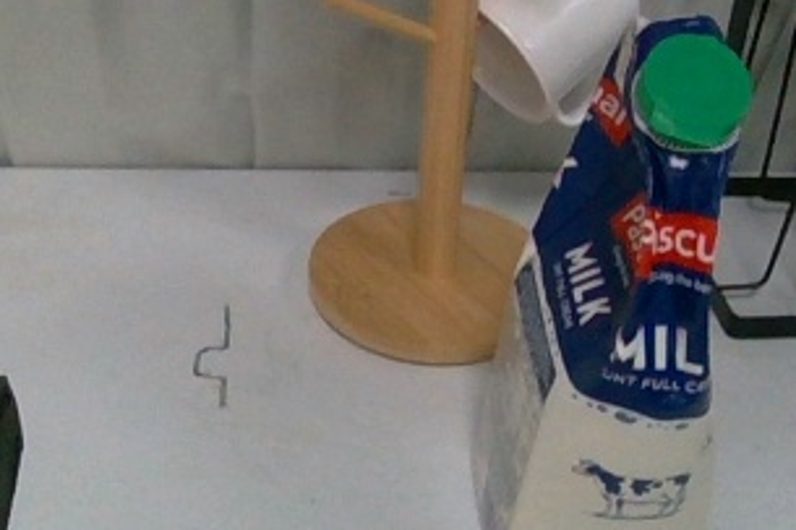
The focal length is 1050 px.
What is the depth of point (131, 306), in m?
0.52
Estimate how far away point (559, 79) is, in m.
0.47
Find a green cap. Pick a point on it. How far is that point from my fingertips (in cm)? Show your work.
Where the fingertips would meet: pixel (422, 389), depth ≈ 10.2 cm
Green cap: pixel (692, 87), depth ≈ 28.2 cm
Forward = object depth - fingertip depth = 28.2 - 10.2 = 18.0 cm
Right of the fingertips ≈ 8.9 cm
Down from the fingertips ≈ -4.4 cm
Total distance = √(forward² + right² + down²) = √(18.0² + 8.9² + (-4.4)²) = 20.6 cm
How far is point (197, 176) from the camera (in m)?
0.63
